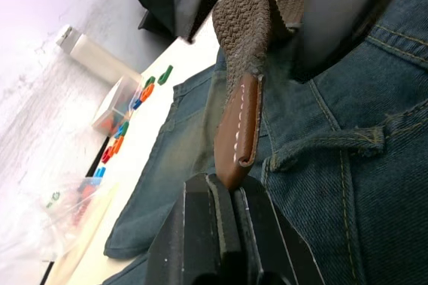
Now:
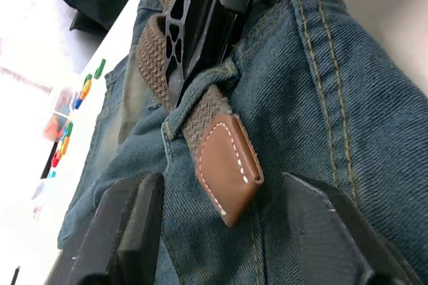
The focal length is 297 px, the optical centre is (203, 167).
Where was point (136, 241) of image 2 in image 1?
on the gripper
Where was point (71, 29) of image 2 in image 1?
[139, 28]
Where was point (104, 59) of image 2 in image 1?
[171, 66]
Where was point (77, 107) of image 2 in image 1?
[135, 108]
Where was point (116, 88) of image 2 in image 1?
[184, 102]
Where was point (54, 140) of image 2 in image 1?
[107, 135]
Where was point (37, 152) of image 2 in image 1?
[90, 144]
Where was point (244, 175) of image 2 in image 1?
moved
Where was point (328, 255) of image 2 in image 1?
on the gripper
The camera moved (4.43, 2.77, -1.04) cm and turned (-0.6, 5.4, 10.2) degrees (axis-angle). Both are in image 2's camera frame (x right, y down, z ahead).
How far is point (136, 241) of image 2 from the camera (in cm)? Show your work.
Same point in image 1: it moves with the camera, so can't triangulate
Depth ≈ 6.0 cm
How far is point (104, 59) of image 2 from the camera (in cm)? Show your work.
Same point in image 1: (171, 66)
Lens distortion: small
With the camera's turn undone = (171, 66) rotated by (0.6, -5.4, -10.2) degrees = (124, 71)
Shift in x = 124 - 104 = 20 px
Pixels from centre = 124 - 203 = -79 px
Depth = (focal length · move right - pixels from centre · move ahead) / shift = (297 · 4.43 - (-79) · (-1.04)) / 20 = (1315.71 - 82.16) / 20 = 1233.55 / 20 = 61.7 cm
